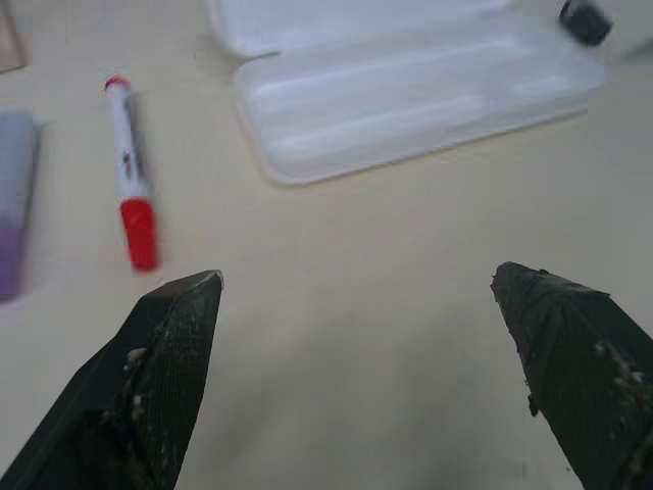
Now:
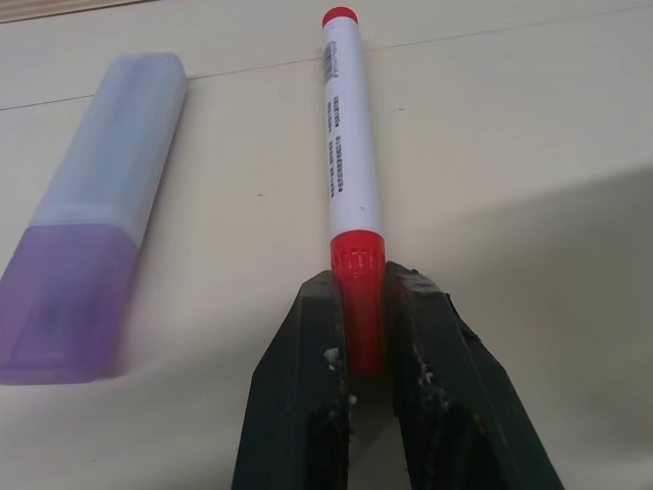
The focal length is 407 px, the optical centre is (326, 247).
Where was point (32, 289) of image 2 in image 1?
out of view
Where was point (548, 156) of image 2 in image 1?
[279, 115]
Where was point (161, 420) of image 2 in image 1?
[60, 289]
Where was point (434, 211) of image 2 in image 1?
[210, 156]
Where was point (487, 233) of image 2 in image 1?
[241, 162]
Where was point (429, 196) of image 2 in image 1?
[207, 149]
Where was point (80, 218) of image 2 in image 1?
out of view
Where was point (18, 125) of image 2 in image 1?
out of view
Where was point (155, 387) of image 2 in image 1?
[53, 276]
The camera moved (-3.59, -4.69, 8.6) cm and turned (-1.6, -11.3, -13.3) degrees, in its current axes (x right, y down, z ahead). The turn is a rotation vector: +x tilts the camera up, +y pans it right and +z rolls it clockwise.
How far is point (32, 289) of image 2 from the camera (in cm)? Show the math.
Same point in image 1: out of view, so can't triangulate
Estimated depth ≈ 9.0 cm
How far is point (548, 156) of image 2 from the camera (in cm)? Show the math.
Same point in image 1: (279, 115)
Lens distortion: small
Corrected for the turn = (279, 115) rotated by (1.6, 11.3, 13.3) degrees = (392, 104)
Shift in x = 392 - 548 = -156 px
Pixels from centre = 392 - 326 = 66 px
Depth = (focal length × move right - pixels from centre × move ahead) / shift = (407 × (-3.59) - 66 × 8.6) / (-156) = (-1461.13 - 567.6) / (-156) = -2028.73 / (-156) = 13.0 cm
